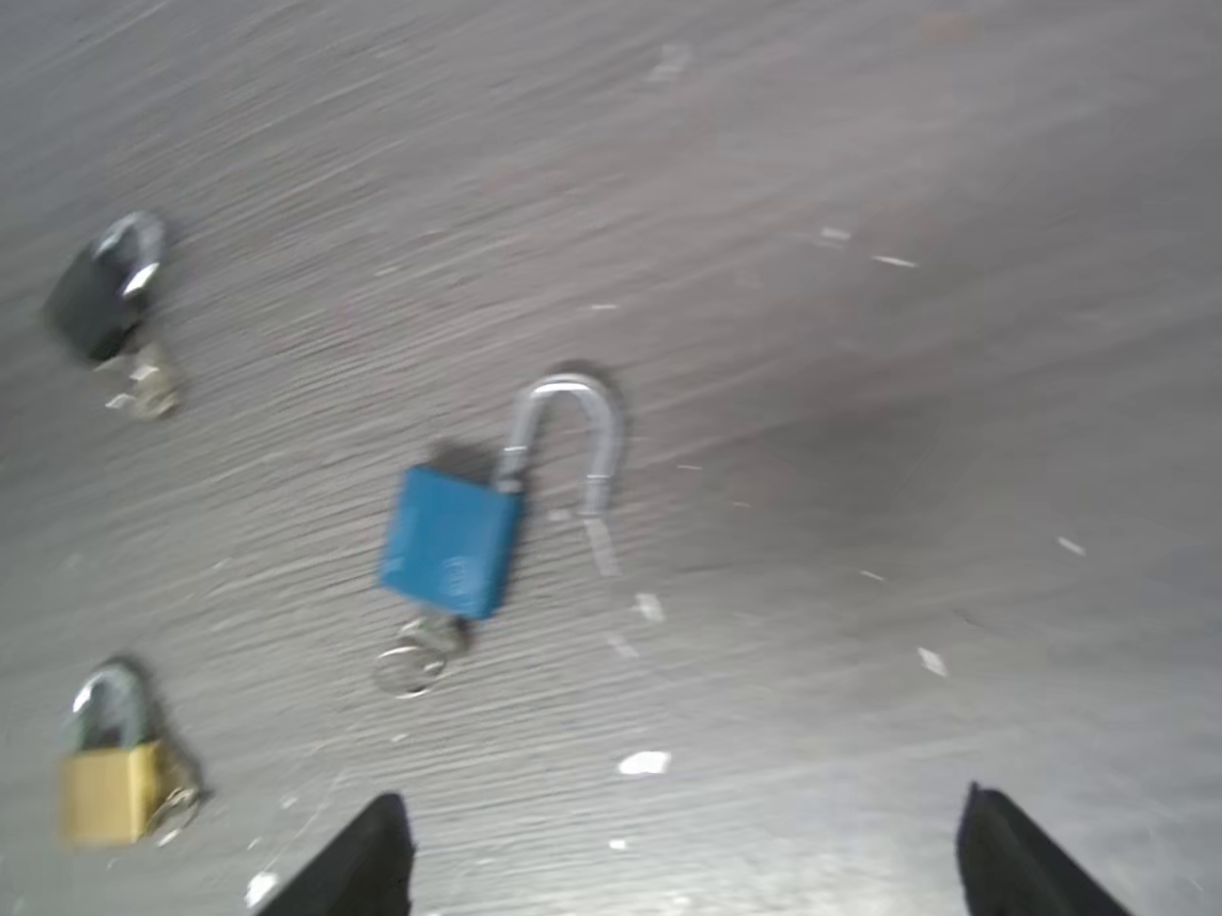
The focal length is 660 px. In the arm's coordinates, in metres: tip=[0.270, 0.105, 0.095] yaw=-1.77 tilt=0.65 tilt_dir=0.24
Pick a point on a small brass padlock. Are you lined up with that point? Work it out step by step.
Small brass padlock: at (128, 784)
Going straight down, the gripper lands at: (784, 687)
Gap right in the picture ≈ -0.213 m
Gap up in the picture ≈ -0.038 m
Picture right, in the arm's axes = (cos(yaw), sin(yaw)) = (cos(-1.77), sin(-1.77)) = (-0.198, -0.980)
Picture up, in the arm's axes = (-sin(yaw), cos(yaw)) = (0.980, -0.198)
Move = gap right × picture right + gap up × picture up = -0.213 × (-0.198, -0.980) + (-0.038) × (0.980, -0.198) = (0.005, 0.216) m
New position = tip + move = (0.270, 0.105) + (0.005, 0.216) = (0.275, 0.321) m
Distance to move = √(0.005² + 0.216²) = 0.216 m
Lined up (within 0.02 m)? 0.216 ≥ 0.02, so no
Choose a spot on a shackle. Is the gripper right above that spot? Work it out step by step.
Shackle: at (566, 384)
Going straight down, the gripper lands at: (784, 687)
Gap right in the picture ≈ -0.063 m
Gap up in the picture ≈ 0.080 m
Picture right, in the arm's axes = (cos(yaw), sin(yaw)) = (cos(-1.77), sin(-1.77)) = (-0.198, -0.980)
Picture up, in the arm's axes = (-sin(yaw), cos(yaw)) = (0.980, -0.198)
Move = gap right × picture right + gap up × picture up = -0.063 × (-0.198, -0.980) + 0.080 × (0.980, -0.198) = (0.091, 0.046) m
New position = tip + move = (0.270, 0.105) + (0.091, 0.046) = (0.361, 0.151) m
Distance to move = √(0.091² + 0.046²) = 0.102 m
Lined up (within 0.02 m)? 0.102 ≥ 0.02, so no
